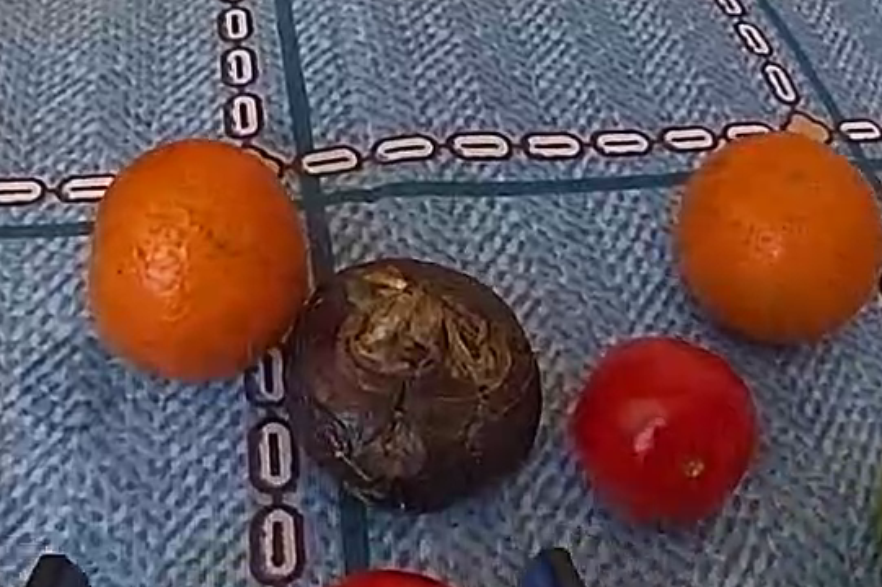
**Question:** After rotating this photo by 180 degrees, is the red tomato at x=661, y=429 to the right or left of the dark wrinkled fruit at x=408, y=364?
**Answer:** Left.

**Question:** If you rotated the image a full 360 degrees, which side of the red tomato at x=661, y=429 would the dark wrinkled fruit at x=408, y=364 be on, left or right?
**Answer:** Left.

